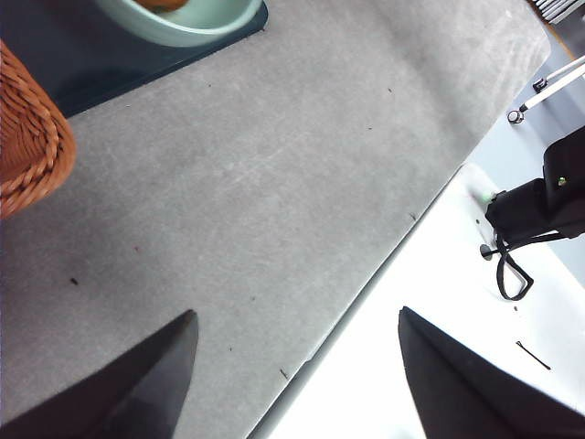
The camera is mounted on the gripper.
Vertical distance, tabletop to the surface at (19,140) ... 1.6 inches.
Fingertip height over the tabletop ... 7.3 inches.
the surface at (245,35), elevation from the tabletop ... 0.0 inches.
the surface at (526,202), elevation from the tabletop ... 2.2 inches.
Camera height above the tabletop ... 11.6 inches.
